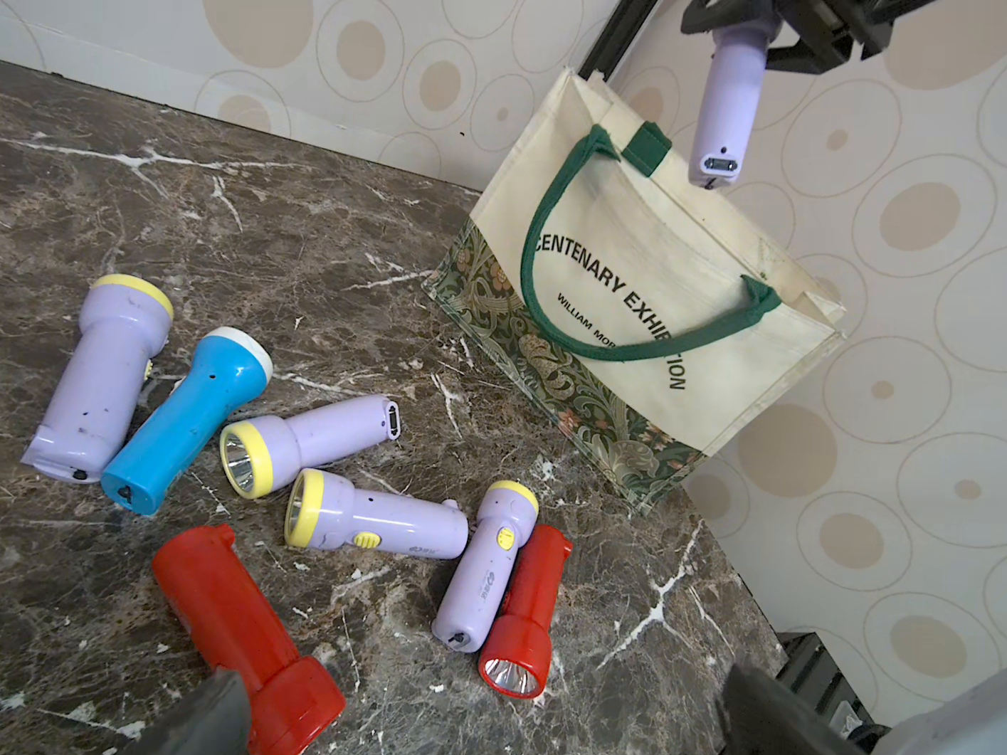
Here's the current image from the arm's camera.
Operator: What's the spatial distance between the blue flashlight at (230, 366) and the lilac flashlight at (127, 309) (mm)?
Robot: 64 millimetres
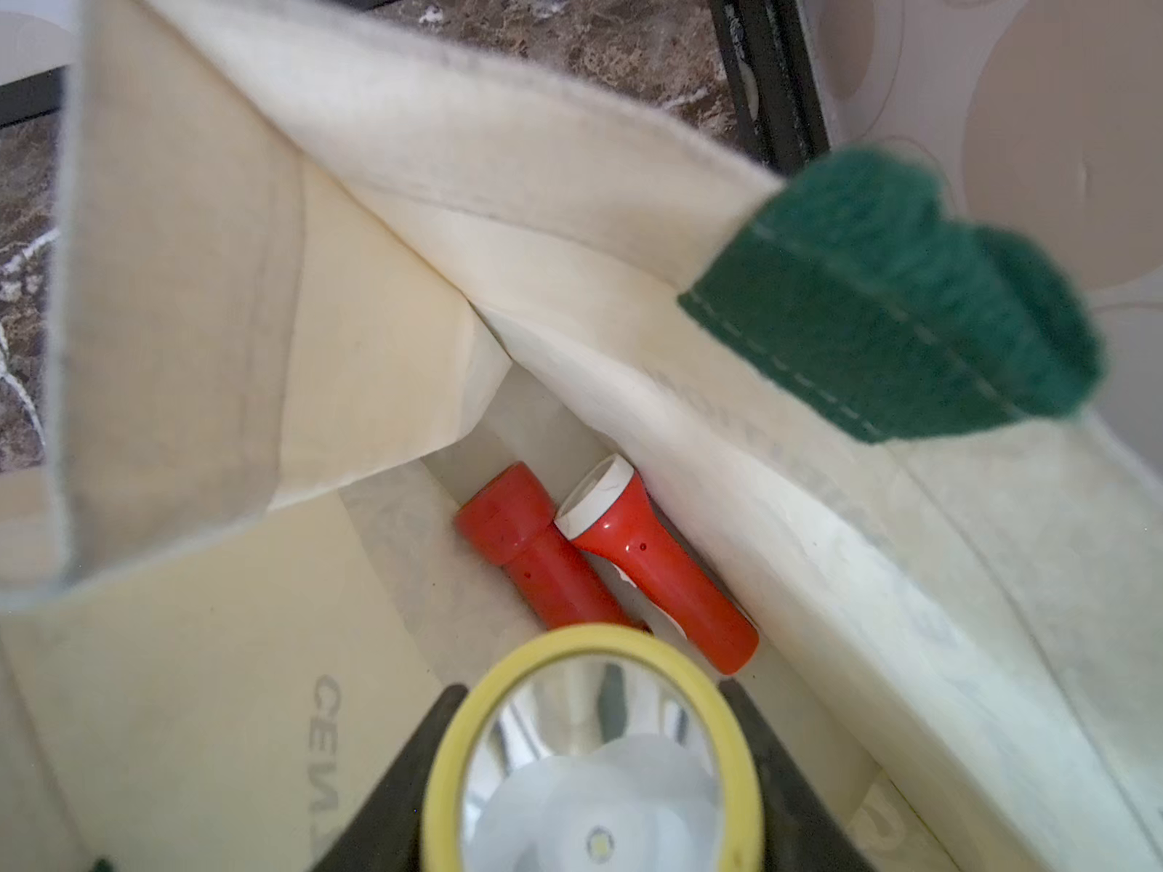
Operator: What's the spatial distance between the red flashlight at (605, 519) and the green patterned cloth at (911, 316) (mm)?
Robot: 192 millimetres
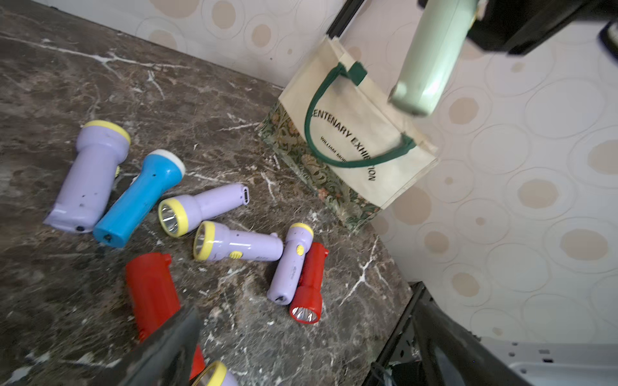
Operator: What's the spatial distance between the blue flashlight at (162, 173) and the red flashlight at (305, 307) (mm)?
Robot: 247 millimetres
